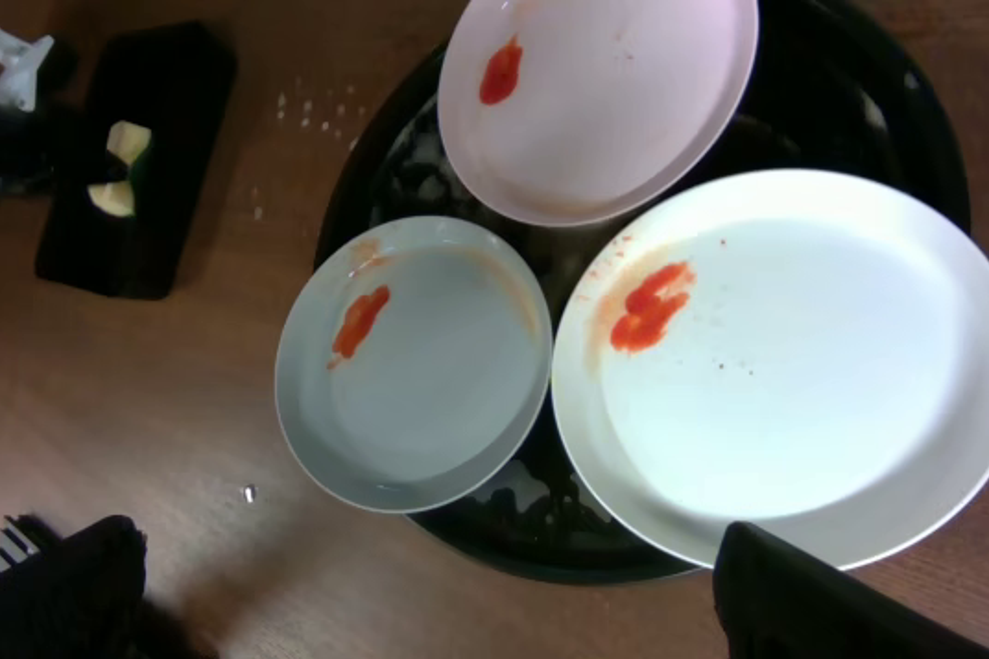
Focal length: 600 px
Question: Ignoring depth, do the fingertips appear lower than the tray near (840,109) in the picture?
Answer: yes

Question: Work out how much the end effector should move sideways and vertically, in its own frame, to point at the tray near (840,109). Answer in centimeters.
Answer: 20.5 cm to the right; 4.9 cm up

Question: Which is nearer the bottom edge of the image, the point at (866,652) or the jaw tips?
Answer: the point at (866,652)

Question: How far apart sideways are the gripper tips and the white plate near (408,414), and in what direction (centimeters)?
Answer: 1.3 cm to the left

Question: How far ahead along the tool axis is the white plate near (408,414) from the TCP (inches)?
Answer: 10.0 in

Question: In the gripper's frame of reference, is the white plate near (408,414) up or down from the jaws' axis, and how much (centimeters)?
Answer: 13.6 cm down

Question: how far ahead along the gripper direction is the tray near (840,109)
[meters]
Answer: 0.244 m

